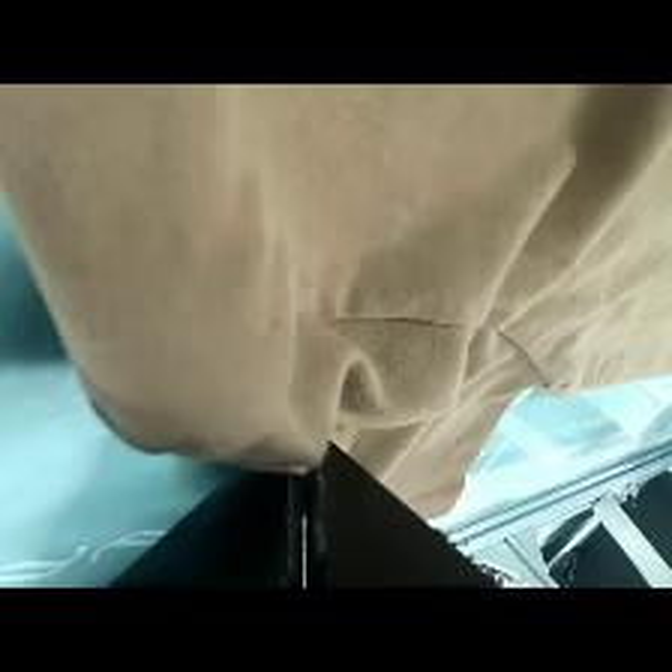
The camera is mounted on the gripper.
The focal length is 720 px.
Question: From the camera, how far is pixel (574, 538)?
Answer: 58.3 cm

